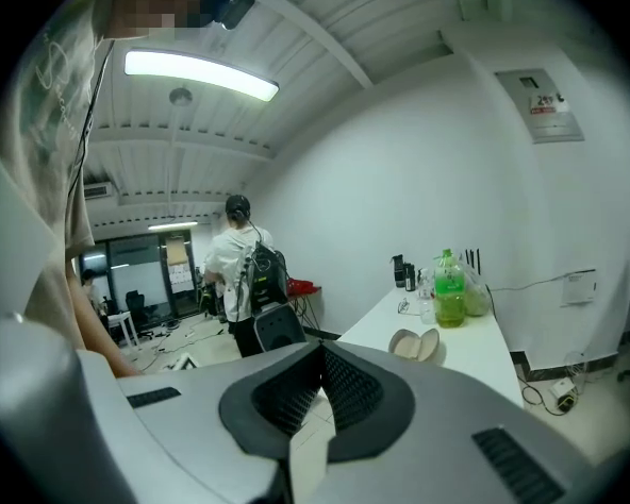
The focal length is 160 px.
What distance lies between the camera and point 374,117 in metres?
1.216

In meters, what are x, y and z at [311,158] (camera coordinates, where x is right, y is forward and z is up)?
(-0.049, 1.770, 1.101)

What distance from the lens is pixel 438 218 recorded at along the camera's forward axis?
1000 mm

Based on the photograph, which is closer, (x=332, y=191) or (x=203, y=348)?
(x=332, y=191)

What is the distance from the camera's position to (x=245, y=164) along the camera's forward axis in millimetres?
2494

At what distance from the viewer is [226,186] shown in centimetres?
304.6

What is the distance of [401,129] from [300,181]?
1239 millimetres

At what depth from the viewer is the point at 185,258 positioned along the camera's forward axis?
3.873m

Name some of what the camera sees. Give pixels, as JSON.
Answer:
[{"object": "glasses case", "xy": [416, 346]}]

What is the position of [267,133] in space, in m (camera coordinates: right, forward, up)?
(-0.650, 1.905, 1.625)

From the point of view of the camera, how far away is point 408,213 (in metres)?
1.156

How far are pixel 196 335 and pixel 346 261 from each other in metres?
3.414

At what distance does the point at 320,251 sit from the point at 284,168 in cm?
129.2

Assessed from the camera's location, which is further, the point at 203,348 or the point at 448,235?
the point at 203,348

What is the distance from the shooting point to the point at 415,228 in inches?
44.43

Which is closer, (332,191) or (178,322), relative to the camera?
(332,191)

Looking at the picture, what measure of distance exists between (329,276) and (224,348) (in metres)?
2.110

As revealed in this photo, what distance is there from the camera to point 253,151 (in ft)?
6.799
